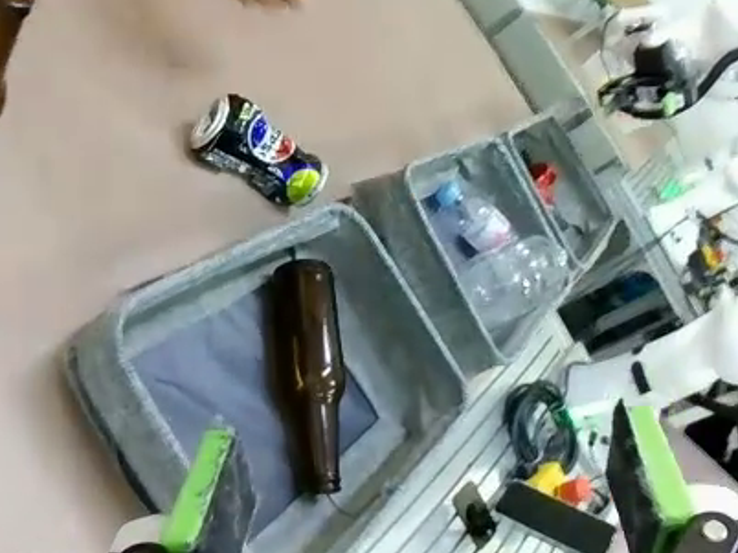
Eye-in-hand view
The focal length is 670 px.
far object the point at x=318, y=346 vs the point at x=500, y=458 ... The point at x=500, y=458.
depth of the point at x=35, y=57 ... 50.5 cm.
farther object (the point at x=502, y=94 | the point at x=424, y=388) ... The point at x=502, y=94.
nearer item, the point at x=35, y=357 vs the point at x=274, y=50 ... The point at x=35, y=357.
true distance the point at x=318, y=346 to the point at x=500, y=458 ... 53.2 cm.
